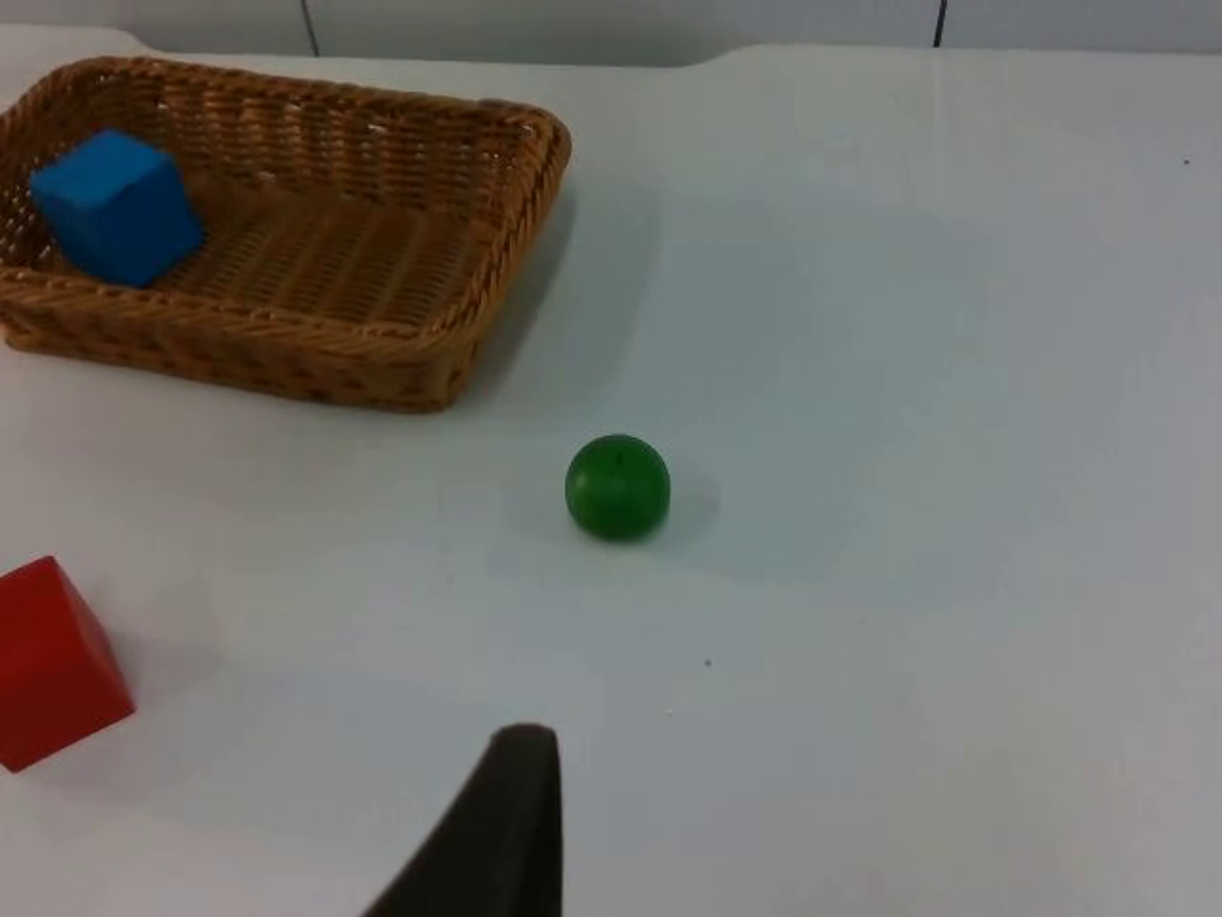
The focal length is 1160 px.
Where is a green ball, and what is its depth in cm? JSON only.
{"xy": [617, 486], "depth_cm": 45.6}
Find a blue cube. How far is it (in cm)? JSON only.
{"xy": [117, 205], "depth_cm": 55.0}
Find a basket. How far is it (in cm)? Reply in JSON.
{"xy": [382, 375], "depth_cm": 50.4}
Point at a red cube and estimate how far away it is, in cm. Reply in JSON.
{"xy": [48, 660], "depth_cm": 39.7}
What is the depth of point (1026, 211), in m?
0.60
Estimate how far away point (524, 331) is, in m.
0.57
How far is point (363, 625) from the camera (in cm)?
45.9
